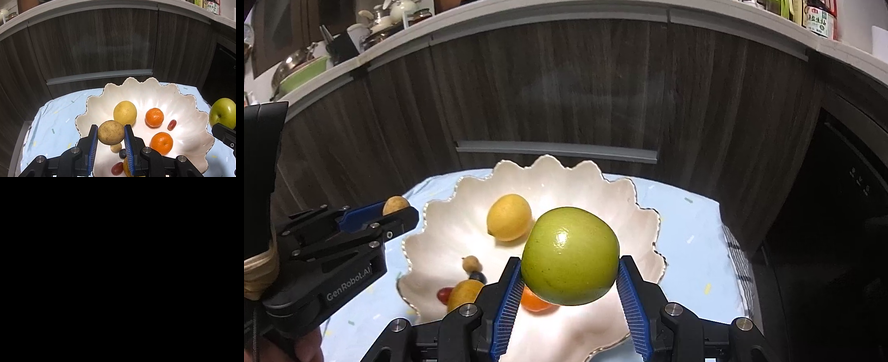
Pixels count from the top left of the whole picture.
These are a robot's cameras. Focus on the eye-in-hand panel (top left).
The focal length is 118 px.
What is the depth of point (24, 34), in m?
0.38
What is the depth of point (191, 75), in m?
0.61
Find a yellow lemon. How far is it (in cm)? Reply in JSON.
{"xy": [125, 112], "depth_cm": 24.3}
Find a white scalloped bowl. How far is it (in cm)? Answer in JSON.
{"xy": [185, 102], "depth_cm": 25.6}
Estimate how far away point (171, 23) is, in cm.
40.9
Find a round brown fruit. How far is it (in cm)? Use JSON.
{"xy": [111, 132], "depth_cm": 10.5}
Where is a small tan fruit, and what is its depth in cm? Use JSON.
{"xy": [116, 148], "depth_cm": 21.7}
